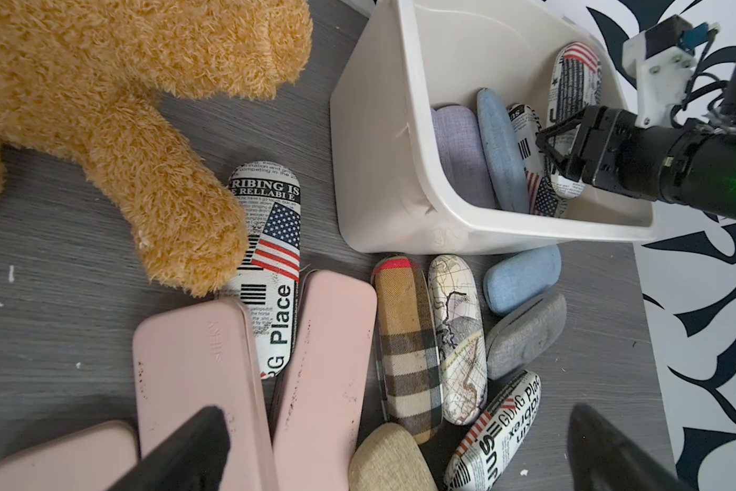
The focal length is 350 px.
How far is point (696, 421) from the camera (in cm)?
64.7
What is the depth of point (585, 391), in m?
0.52
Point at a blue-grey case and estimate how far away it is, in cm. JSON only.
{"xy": [500, 153], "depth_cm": 37.6}
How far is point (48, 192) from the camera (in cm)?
24.4
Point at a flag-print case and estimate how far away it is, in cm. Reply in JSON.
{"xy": [271, 263], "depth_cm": 27.6}
